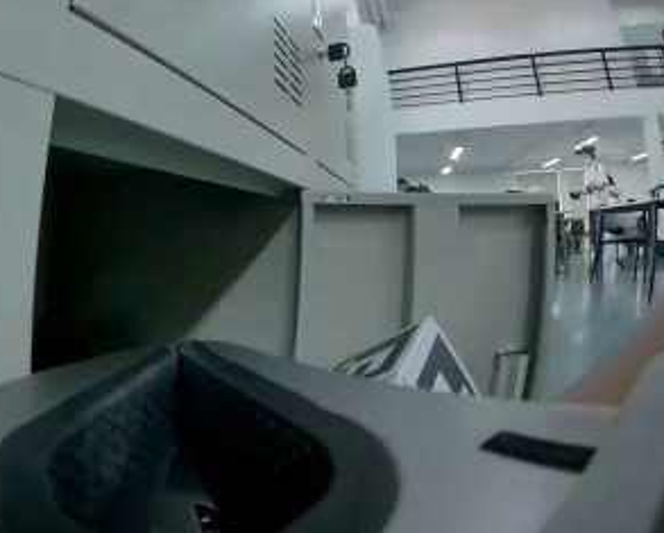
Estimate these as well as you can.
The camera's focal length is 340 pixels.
how far behind the point at (225,157), depth-wise, is the point at (420,41), in inches?
Answer: Roughly 196.4 inches.
how far behind the point at (302,255), depth-wise, is the point at (452,14), in inches?
Answer: Roughly 181.6 inches.
how far behind the point at (114,132), depth-wise, is the point at (302,250), in inches?
Answer: Roughly 8.4 inches.
The point at (128,241) — depth, in inches?
Answer: That's 14.5 inches.
What's the straight distance from the point at (225,157) over to the point at (114,132), in inches?
Answer: About 2.9 inches, straight-line.
